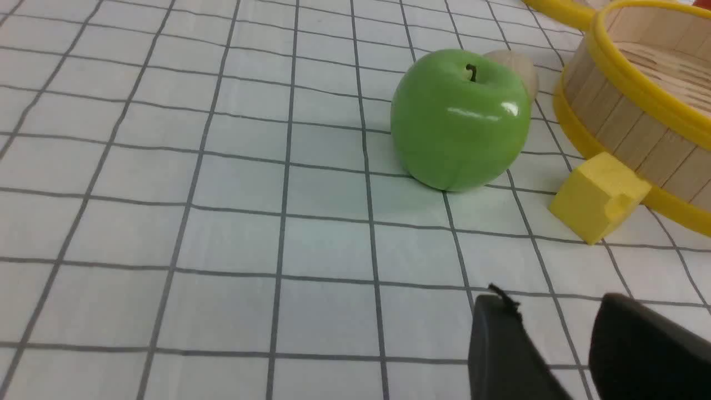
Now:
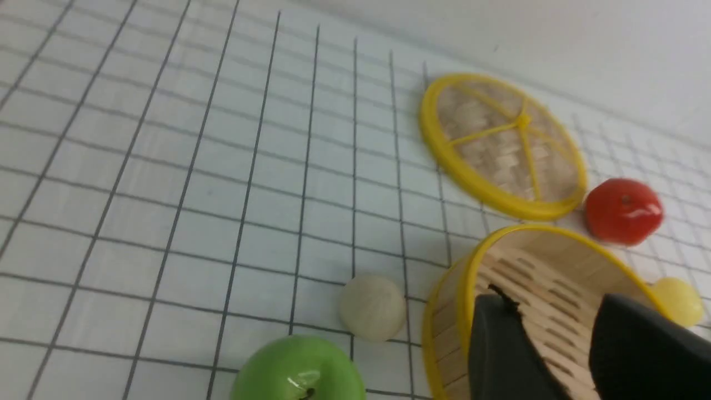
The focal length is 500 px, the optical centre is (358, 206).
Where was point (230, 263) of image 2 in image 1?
[351, 63]
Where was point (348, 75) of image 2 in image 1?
out of view
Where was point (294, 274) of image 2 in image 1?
hidden
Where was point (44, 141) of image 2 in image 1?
out of view
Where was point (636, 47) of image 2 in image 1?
out of view
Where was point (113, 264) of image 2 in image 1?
[244, 60]
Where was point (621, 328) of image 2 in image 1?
on the gripper
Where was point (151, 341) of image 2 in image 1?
[297, 108]
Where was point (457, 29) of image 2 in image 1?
out of view
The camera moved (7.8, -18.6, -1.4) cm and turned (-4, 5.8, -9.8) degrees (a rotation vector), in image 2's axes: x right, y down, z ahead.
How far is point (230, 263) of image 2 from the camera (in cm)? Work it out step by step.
Match in image 1: (351, 63)
Lens distortion: small
With the camera's turn undone = (351, 63) rotated by (4, -5.8, 9.8) degrees = (328, 20)
Parallax in y = 20 - 263 = -243 px
Pixels from centre = 20 - 206 = -186 px
Depth = (focal length * move down - pixels from centre * move ahead) / parallax = (500 * (-18.6) - (-186) * (-1.4)) / (-243) = (-9300 - 260.4) / (-243) = -9560.4 / (-243) = 39.3 cm
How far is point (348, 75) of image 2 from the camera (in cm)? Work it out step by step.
Match in image 1: out of view, so can't triangulate
Depth by eye: about 62.4 cm
